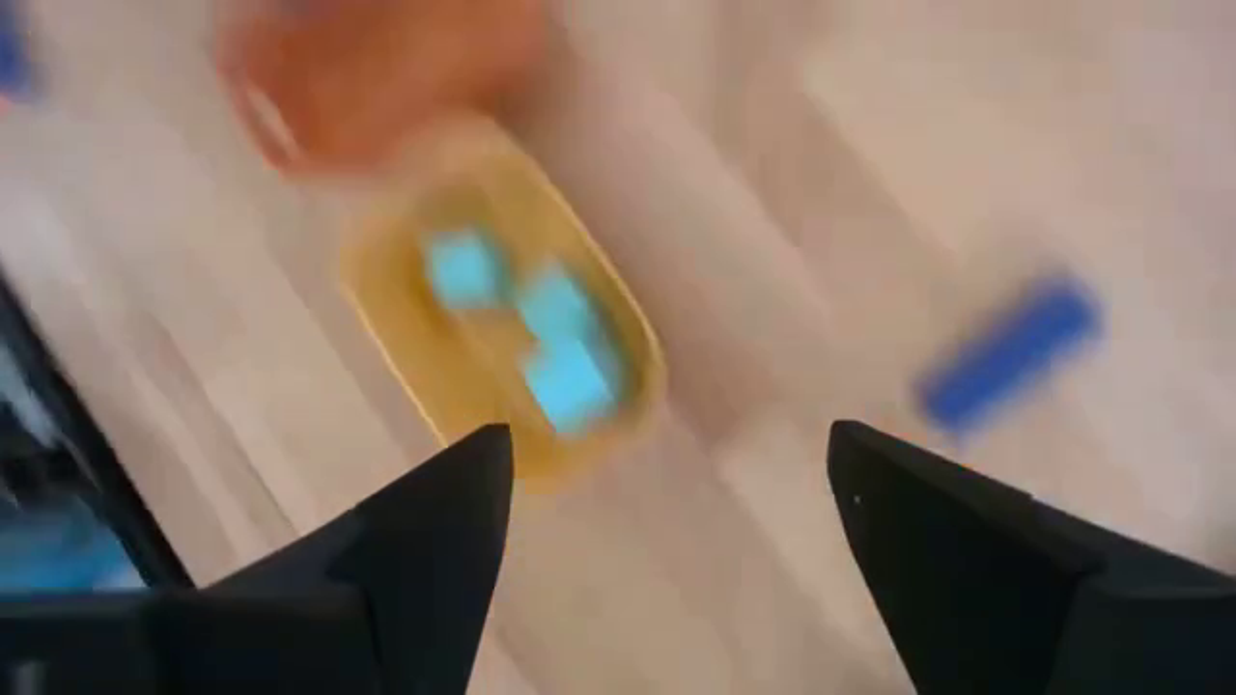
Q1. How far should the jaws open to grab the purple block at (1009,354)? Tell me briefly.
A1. Best guess: 2.3 centimetres.

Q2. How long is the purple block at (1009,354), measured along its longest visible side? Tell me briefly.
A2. Around 6.8 centimetres, longest side.

